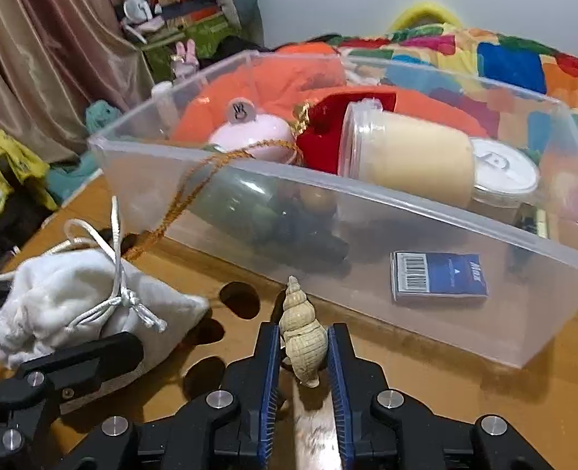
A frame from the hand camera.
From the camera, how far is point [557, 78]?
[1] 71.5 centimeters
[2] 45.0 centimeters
[2] 45.0 centimeters
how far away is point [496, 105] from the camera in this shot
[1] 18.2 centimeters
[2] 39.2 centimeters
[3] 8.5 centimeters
[1] 18.2 centimeters
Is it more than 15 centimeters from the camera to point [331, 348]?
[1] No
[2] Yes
[1] No
